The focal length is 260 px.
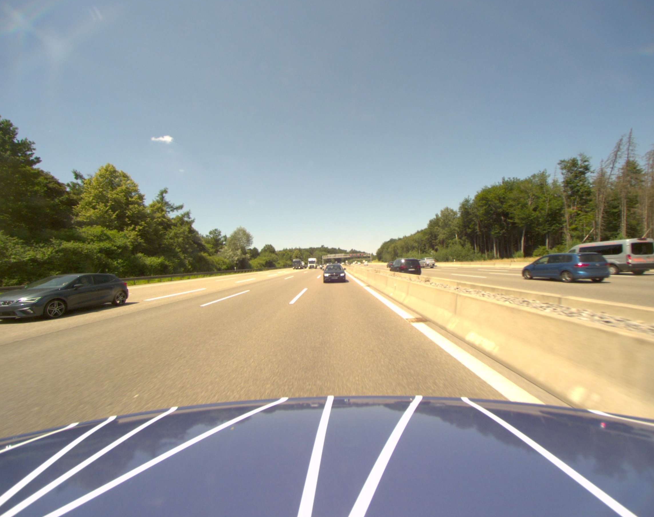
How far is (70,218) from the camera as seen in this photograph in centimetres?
3447

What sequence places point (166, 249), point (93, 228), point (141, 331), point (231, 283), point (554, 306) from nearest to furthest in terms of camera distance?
point (141, 331) < point (554, 306) < point (231, 283) < point (93, 228) < point (166, 249)

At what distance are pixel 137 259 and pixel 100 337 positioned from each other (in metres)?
32.5

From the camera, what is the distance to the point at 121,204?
3666cm

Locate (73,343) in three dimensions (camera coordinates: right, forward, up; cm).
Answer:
(-596, 616, -199)

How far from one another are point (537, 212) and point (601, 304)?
7417cm

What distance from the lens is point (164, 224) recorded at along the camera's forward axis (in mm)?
58288

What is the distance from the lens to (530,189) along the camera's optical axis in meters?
70.9

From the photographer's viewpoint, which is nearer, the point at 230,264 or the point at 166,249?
the point at 166,249

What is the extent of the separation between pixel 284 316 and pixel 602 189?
286ft

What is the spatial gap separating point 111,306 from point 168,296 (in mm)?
3629

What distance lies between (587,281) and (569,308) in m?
7.60

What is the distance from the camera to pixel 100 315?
9.84 meters

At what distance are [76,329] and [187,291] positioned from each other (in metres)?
10.3

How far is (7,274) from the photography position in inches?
792

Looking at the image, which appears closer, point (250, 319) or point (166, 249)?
point (250, 319)

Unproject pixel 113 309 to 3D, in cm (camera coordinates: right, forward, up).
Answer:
(-899, 1104, -216)

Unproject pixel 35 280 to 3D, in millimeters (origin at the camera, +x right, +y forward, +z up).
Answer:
(-24382, 22152, -1860)

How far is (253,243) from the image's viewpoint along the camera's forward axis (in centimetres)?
6870

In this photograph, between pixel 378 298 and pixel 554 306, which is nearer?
pixel 554 306

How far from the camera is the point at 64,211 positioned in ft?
115

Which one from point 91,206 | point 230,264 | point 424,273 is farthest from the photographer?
point 230,264

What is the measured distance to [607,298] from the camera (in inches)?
366
